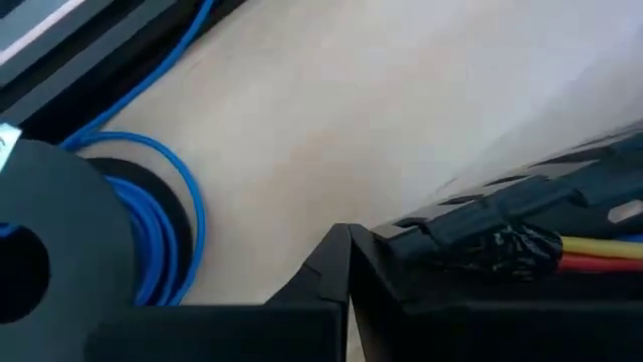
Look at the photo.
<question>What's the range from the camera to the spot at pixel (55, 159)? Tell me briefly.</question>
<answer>10.4 centimetres.</answer>
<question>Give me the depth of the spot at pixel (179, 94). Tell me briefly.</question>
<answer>The camera is 11.3 centimetres from the spot at pixel (179, 94).</answer>
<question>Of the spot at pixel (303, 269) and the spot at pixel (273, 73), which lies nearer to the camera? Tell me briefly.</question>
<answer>It looks like the spot at pixel (303, 269) is nearer.</answer>
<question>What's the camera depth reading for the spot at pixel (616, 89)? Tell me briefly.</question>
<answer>I'd estimate 10.5 centimetres.</answer>
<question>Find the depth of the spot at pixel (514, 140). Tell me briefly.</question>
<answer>Somewhere near 10.7 centimetres.</answer>
